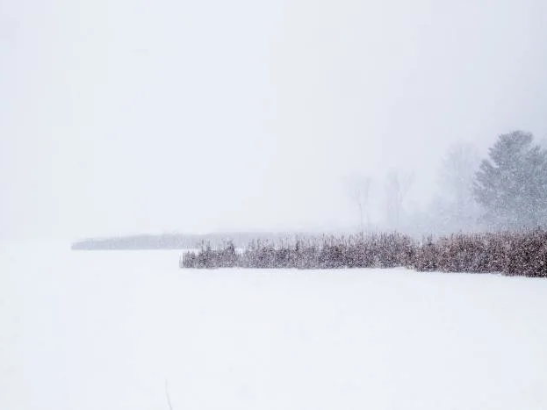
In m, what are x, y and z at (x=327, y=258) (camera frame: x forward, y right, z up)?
(16.76, 2.25, -2.21)

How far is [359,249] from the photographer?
650 inches

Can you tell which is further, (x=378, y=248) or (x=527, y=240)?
(x=378, y=248)

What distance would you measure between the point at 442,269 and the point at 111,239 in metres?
30.8

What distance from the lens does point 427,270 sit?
1489 centimetres

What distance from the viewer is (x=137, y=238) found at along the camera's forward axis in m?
36.3

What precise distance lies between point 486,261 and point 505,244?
2.73 feet

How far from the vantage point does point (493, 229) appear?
33.3 metres

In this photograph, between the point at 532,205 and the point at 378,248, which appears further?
the point at 532,205

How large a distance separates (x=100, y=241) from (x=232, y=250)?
2322 centimetres

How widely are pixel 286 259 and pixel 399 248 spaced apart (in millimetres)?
4678

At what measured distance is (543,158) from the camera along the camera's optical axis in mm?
31090

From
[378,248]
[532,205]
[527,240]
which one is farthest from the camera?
[532,205]

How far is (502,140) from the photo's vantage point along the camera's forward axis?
32254mm

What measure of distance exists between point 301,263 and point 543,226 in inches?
929

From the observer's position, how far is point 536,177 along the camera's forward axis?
3030 centimetres

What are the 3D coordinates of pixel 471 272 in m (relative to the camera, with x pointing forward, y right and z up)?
(14.08, 6.87, -2.35)

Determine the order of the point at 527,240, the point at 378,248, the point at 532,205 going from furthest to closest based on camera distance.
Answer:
the point at 532,205 → the point at 378,248 → the point at 527,240

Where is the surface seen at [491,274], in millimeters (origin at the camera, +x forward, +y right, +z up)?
(13454, 7234, -2303)

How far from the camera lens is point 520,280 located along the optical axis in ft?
38.2

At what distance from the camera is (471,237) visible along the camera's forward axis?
15250 mm

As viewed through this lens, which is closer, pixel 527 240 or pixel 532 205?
pixel 527 240

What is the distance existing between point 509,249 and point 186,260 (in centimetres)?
1222
